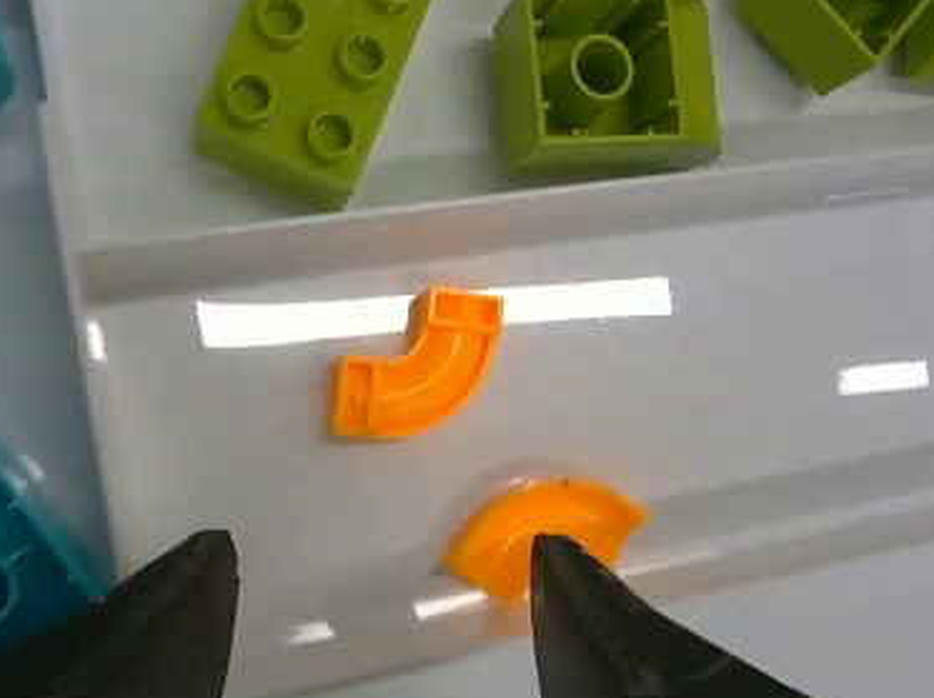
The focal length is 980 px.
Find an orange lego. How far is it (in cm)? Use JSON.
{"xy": [386, 399], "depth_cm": 19.7}
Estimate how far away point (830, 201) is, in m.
0.227
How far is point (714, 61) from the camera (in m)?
0.222
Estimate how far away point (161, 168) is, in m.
0.192
